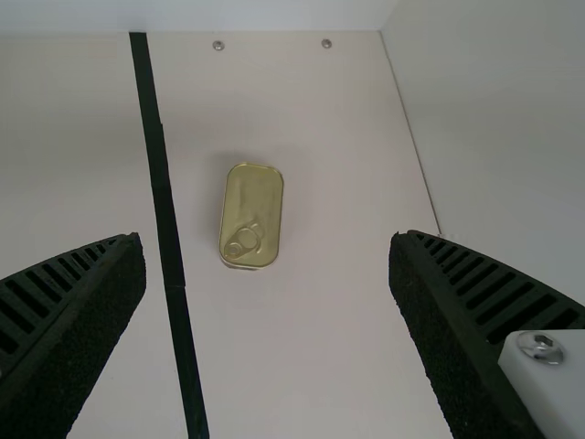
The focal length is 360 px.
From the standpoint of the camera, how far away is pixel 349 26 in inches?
18.72

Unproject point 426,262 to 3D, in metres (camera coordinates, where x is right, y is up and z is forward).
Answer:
(0.035, -0.011, 0.094)

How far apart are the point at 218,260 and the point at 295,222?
92mm

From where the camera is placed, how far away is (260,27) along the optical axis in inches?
17.48

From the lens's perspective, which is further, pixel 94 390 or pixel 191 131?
pixel 191 131

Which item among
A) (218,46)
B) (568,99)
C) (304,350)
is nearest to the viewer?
(568,99)

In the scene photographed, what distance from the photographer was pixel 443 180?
0.43 meters

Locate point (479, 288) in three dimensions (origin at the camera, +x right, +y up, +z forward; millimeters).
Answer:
(42, -16, 81)

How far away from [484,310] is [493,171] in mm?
336

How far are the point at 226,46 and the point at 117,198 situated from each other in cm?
22.3

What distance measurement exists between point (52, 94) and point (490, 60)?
0.44 m

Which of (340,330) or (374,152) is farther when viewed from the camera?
(374,152)

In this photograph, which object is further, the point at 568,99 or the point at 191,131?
the point at 191,131

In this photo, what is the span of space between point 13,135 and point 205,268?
0.23 meters

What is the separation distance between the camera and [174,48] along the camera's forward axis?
414mm

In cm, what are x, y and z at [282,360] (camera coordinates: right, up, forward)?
(-1.0, -14.2, 35.8)

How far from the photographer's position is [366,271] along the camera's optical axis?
404 mm

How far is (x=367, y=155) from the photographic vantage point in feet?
1.45

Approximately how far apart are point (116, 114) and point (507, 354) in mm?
412

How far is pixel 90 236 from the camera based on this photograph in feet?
1.13

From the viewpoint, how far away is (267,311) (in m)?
0.37

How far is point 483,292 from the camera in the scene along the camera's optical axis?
8.0 centimetres

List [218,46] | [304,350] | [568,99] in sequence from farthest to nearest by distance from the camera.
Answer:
[218,46] → [304,350] → [568,99]
